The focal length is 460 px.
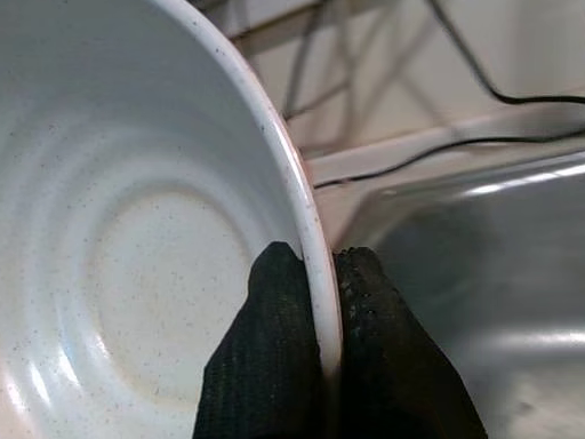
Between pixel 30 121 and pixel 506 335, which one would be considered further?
pixel 506 335

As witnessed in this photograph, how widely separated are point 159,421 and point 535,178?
0.374 metres

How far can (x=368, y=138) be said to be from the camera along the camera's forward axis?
0.550 metres

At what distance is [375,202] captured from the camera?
0.461 meters

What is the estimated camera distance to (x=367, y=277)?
73 mm

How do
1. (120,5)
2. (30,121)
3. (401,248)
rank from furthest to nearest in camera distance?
(401,248) → (30,121) → (120,5)

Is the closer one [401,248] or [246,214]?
[246,214]

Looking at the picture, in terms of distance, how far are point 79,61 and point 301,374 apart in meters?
0.106

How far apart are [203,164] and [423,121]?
439mm

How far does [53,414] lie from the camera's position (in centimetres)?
15.3

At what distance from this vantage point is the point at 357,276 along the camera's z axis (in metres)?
0.074

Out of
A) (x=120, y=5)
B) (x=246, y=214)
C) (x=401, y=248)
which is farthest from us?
(x=401, y=248)

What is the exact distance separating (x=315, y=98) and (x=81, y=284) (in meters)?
0.438

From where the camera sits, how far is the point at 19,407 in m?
0.154

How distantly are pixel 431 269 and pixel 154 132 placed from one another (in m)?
0.338

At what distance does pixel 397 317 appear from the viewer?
6.7cm

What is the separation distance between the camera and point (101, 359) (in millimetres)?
153

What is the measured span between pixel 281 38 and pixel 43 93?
17.10 inches

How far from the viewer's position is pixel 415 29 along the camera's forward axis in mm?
480

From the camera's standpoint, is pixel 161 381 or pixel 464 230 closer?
pixel 161 381

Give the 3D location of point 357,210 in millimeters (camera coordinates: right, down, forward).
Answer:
(64, -9, 455)

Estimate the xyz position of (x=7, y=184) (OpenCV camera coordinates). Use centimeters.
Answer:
(-9.4, -1.1, 14.9)

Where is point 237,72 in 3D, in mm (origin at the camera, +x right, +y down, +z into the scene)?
(-9, -24, 74)
